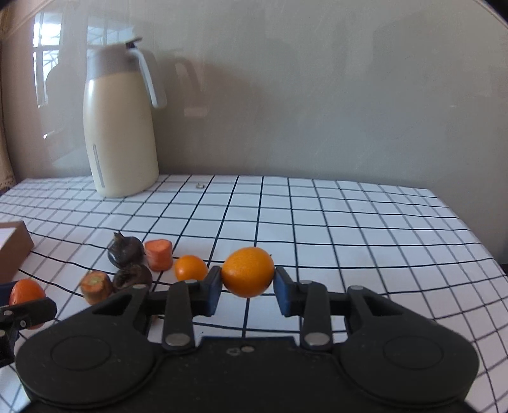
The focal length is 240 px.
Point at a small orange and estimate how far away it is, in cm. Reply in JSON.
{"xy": [247, 271], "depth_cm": 13.0}
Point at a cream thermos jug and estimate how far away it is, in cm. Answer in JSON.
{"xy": [122, 75], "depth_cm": 29.5}
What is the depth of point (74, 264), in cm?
23.8
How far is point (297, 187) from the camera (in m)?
0.417
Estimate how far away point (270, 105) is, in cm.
40.4
